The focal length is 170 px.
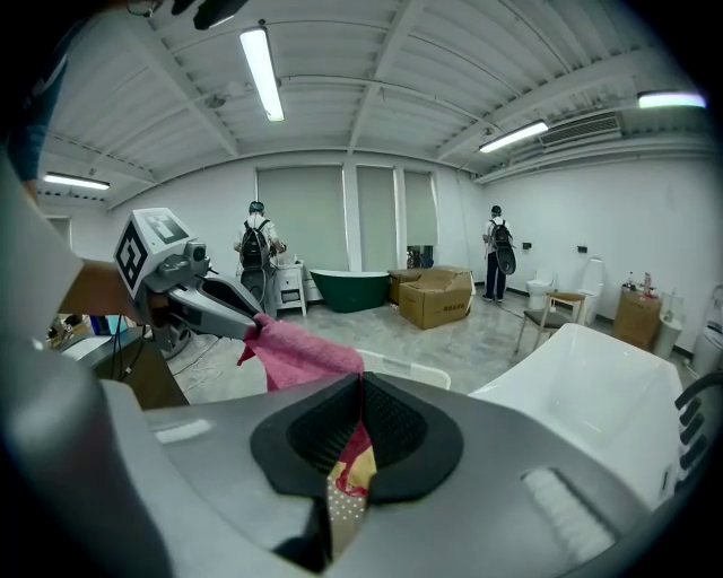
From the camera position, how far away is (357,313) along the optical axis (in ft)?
8.64

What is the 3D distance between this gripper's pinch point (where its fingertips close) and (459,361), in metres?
1.63

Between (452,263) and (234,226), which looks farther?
(452,263)

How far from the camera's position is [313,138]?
224.1 centimetres

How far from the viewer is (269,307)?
214.3 cm

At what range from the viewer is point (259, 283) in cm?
200.2

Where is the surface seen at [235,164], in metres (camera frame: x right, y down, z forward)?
(-2.237, -2.243, 2.244)

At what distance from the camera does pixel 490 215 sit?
3374 mm

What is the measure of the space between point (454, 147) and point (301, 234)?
10.447ft

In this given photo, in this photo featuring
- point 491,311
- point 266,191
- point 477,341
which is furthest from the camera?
point 266,191

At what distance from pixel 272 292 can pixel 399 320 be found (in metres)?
1.77

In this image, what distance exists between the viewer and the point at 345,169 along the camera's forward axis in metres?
2.74

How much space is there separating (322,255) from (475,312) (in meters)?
2.76

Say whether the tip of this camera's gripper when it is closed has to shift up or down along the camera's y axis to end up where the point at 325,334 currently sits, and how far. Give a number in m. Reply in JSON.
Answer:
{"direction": "down", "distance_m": 0.502}

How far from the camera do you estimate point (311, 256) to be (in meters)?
3.05

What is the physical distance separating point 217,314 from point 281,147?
10.885 ft

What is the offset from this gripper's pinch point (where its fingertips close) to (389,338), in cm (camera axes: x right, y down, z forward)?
(33.3, 50.1, 175.5)

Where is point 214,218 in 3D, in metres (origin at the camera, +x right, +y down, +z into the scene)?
(-2.610, -1.262, 2.368)

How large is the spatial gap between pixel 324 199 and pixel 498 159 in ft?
12.71

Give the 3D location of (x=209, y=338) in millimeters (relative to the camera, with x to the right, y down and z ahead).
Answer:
(-2093, 686, 1868)

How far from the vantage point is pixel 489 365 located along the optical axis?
121.4cm

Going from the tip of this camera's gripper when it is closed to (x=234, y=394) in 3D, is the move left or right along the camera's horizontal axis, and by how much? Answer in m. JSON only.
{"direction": "left", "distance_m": 0.981}

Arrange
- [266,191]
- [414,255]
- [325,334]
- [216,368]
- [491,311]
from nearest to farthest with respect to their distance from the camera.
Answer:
1. [216,368]
2. [325,334]
3. [491,311]
4. [266,191]
5. [414,255]

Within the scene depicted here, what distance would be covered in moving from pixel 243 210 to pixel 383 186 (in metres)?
2.63

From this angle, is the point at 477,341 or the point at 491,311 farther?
the point at 491,311

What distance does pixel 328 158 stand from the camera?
8.615 ft

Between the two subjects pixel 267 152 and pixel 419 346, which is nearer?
pixel 419 346
